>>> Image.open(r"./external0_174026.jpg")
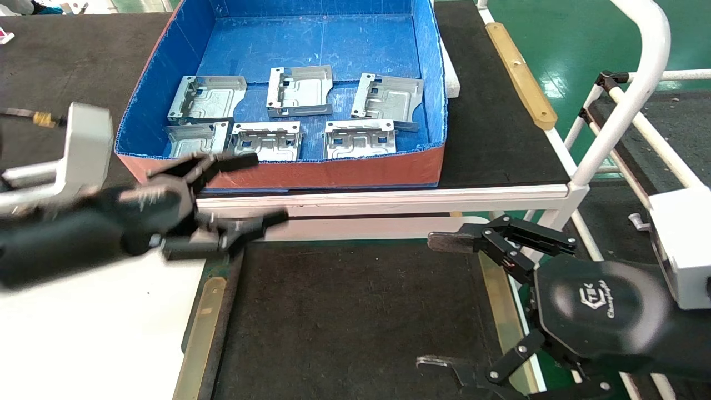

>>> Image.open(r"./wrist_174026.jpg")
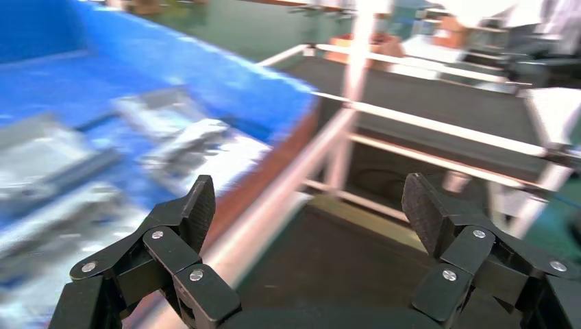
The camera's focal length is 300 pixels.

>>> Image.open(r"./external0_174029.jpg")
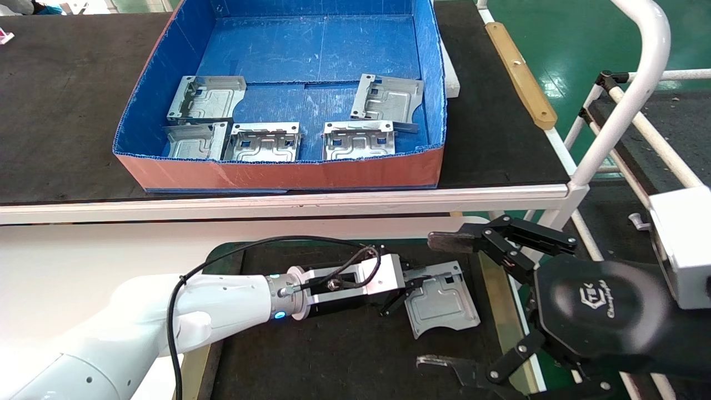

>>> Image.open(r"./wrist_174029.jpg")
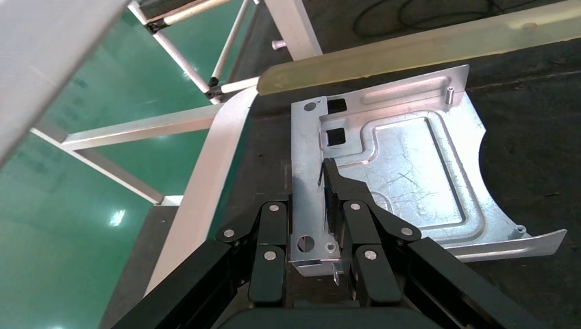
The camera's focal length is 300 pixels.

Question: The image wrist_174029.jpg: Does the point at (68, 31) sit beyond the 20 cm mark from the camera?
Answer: No.

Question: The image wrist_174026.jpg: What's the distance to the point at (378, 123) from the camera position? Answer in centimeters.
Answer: Around 105.2 cm.

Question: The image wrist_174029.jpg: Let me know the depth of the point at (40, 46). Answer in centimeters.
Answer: Around 11.3 cm.

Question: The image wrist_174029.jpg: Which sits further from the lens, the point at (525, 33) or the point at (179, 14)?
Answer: The point at (179, 14).

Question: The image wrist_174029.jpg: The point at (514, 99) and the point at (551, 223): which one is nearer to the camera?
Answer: The point at (551, 223).

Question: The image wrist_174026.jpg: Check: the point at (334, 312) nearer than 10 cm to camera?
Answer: Yes.

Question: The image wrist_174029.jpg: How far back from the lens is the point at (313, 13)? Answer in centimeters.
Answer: Around 114.5 cm.

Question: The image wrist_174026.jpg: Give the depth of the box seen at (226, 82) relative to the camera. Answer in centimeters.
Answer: Around 42.9 cm.

